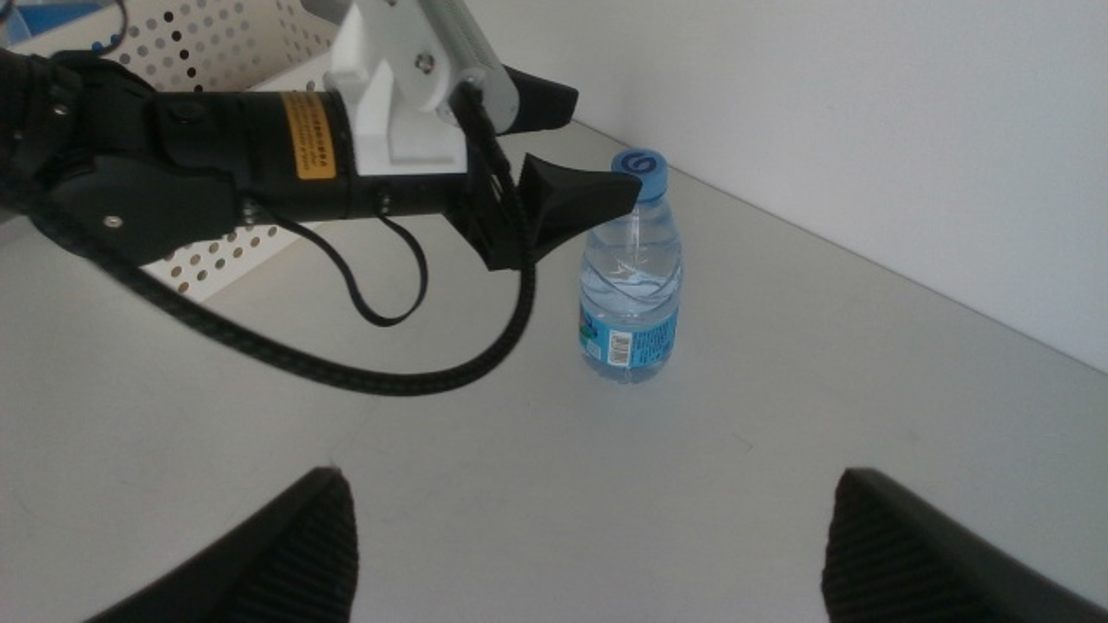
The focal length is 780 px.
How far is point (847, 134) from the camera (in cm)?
57.4
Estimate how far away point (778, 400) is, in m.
0.52
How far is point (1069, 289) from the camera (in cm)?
54.1
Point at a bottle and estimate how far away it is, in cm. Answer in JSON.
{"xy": [632, 244], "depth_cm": 44.5}
